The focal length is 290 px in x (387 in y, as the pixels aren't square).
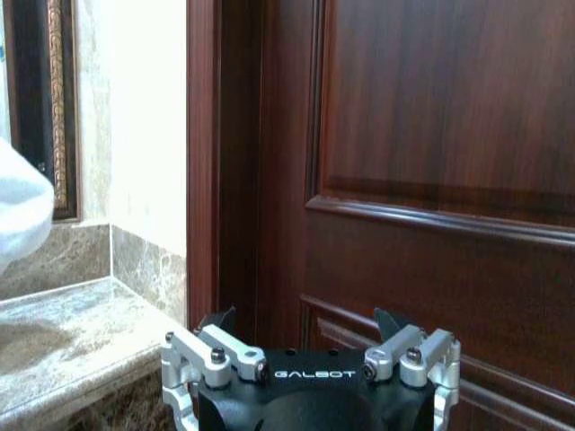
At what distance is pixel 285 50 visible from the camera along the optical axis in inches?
20.50

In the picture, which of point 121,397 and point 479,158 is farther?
point 121,397

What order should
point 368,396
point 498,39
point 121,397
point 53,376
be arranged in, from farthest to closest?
point 121,397, point 53,376, point 498,39, point 368,396

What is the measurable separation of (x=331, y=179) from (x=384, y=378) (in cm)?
37.9

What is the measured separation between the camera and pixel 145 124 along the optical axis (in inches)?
27.08

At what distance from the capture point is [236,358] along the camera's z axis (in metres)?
0.121

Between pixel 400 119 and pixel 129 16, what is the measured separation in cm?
70.2

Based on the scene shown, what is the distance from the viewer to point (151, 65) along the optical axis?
2.195ft

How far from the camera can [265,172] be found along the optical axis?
56.2cm

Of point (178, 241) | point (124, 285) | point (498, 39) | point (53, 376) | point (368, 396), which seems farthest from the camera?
point (124, 285)

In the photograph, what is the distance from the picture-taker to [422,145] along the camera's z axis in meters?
0.392

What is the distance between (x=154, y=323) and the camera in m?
0.585

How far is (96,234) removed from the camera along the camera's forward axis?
75.3cm

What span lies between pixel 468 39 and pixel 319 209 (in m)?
0.267

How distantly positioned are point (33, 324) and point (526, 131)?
819mm

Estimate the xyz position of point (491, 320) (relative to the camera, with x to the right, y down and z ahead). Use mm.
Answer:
(248, 92, 353)

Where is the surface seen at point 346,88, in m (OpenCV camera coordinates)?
(0.090, -0.154, 0.455)

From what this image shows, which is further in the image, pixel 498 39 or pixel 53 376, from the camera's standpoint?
pixel 53 376

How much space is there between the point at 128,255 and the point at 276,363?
711mm

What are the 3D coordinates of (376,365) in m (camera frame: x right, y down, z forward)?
(0.035, 0.043, 0.115)

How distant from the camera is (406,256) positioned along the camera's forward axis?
41.3 centimetres

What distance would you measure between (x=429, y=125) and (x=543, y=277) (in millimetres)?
183

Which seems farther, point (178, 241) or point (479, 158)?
point (178, 241)
